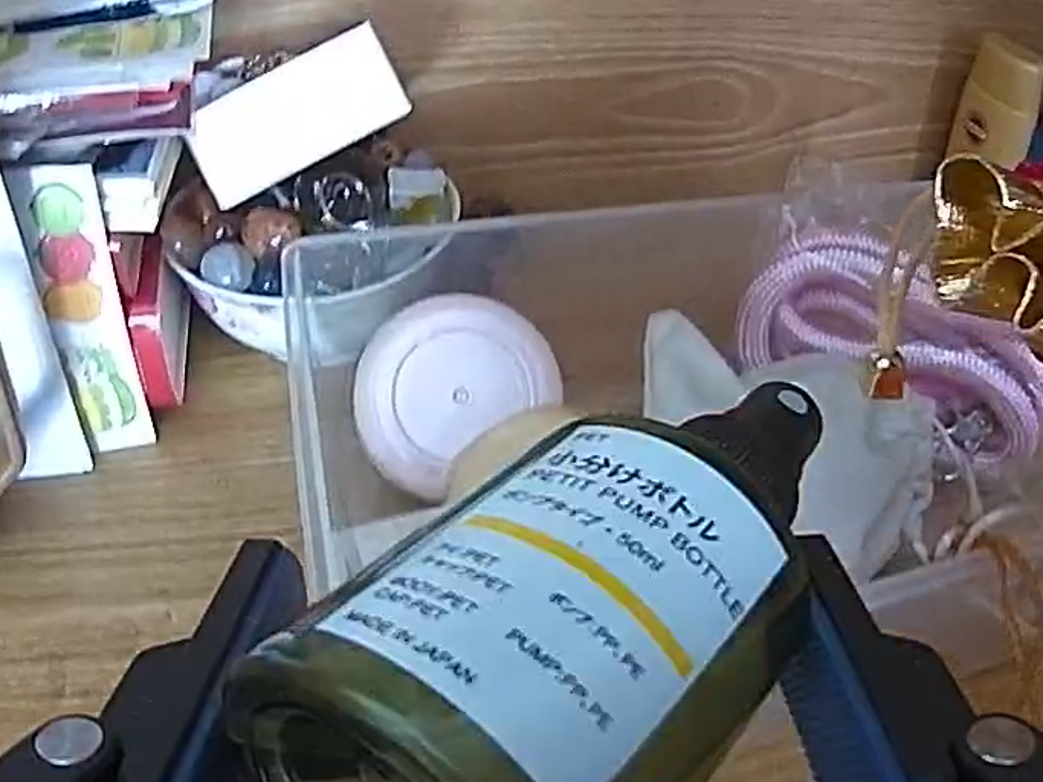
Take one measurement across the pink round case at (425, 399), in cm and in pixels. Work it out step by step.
True size ≈ 6.0 cm
Edges: (362, 450), (526, 319)
Apparent size = √((526 - 362)² + (450 - 319)²) = 210 px
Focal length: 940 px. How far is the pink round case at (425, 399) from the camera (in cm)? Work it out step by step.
Depth = focal length × true size / apparent size = 940 × 6.0 / 210 = 26.9 cm
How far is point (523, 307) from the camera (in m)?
0.311
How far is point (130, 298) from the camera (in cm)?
27.8
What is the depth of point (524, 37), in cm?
37.1
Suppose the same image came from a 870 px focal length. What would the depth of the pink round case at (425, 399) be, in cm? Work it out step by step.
Depth = focal length × true size / apparent size = 870 × 6.0 / 210 = 24.9 cm
